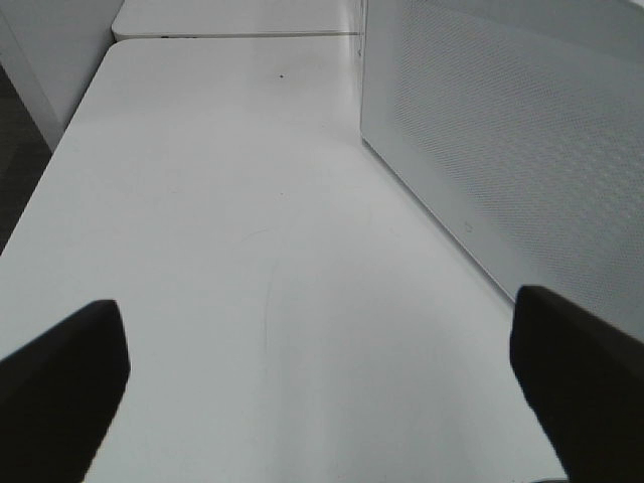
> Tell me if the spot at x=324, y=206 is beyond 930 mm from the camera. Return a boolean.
False
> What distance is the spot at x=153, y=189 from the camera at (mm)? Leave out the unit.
512
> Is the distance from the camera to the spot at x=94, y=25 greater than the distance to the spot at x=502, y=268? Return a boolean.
True
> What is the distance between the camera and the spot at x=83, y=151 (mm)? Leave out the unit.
554
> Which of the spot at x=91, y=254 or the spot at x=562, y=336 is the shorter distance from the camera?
spot at x=562, y=336
